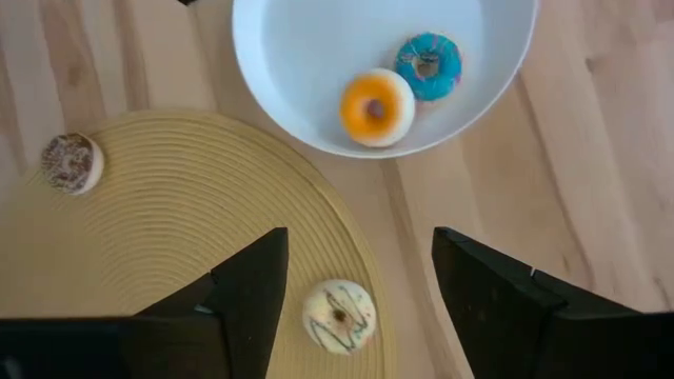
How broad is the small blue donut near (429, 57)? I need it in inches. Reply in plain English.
The small blue donut near (429, 57) measures 1.5 inches across.
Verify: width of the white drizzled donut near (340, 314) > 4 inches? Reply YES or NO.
NO
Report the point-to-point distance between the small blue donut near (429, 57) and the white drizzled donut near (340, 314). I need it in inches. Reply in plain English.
The white drizzled donut near (340, 314) lies at a distance from the small blue donut near (429, 57) of about 6.9 inches.
